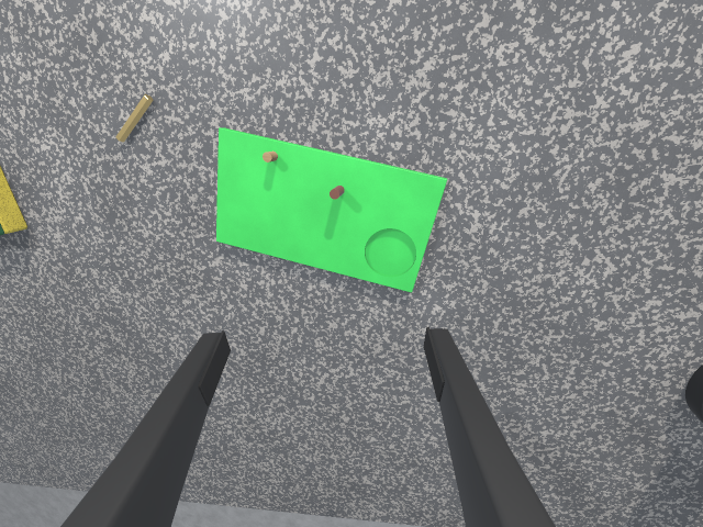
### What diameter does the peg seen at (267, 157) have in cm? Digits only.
0.7

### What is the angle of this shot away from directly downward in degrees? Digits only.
25

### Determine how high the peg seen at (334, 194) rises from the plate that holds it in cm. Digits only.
1.8

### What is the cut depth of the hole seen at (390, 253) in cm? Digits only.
0.4

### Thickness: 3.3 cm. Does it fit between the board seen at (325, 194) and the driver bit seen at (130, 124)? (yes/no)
yes

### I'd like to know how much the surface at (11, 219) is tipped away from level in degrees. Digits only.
90

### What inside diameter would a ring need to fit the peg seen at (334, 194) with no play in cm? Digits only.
0.8

